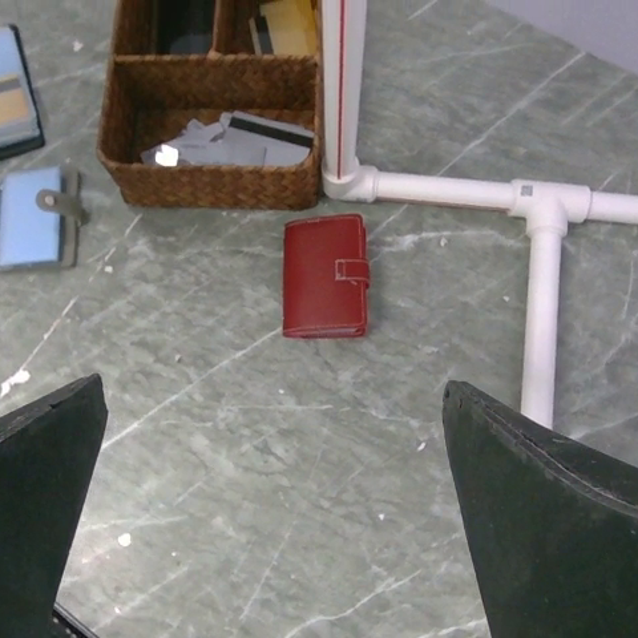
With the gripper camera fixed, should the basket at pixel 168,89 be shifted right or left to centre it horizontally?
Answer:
right
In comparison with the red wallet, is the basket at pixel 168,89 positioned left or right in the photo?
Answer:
left
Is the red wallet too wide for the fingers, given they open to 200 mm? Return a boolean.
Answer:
false
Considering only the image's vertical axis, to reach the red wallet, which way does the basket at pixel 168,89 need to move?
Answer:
down
